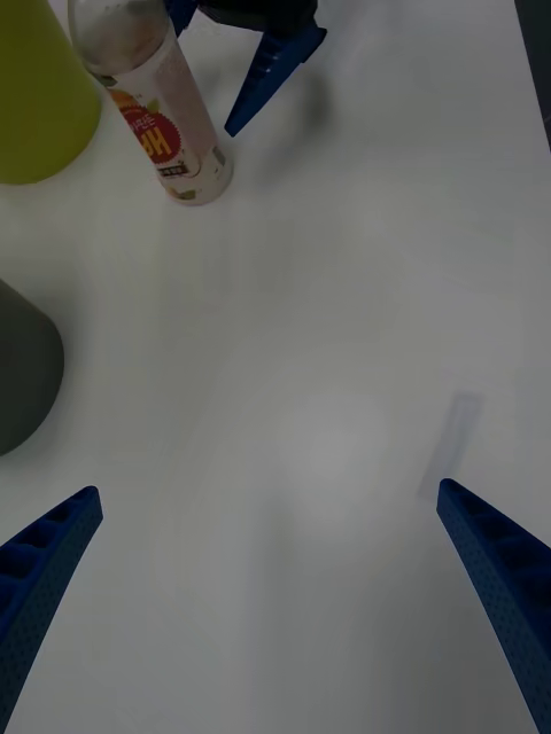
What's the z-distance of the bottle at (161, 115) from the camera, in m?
roughly 0.323 m
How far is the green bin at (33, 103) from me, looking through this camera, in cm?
roughly 41.7 cm
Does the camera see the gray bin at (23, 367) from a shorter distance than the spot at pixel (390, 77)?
yes
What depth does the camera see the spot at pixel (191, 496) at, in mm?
roughly 347 mm
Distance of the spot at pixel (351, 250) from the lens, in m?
roughly 0.382 m
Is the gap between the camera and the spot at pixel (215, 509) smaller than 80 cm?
yes
